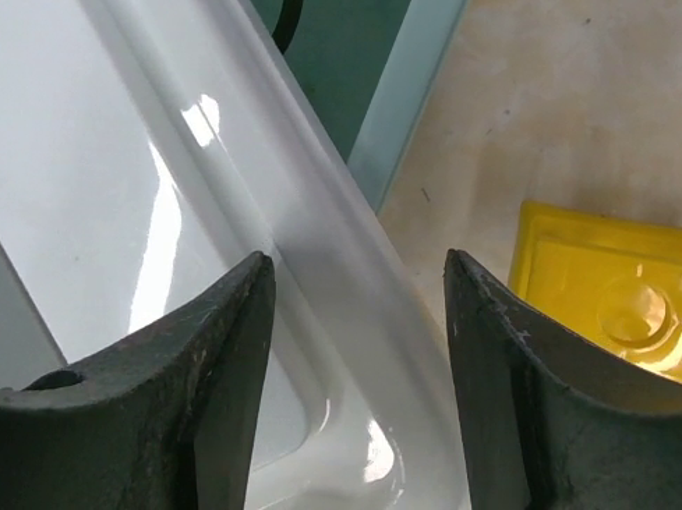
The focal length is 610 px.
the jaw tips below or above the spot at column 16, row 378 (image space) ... above
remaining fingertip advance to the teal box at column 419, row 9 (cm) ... 5
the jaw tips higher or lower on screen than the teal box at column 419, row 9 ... lower
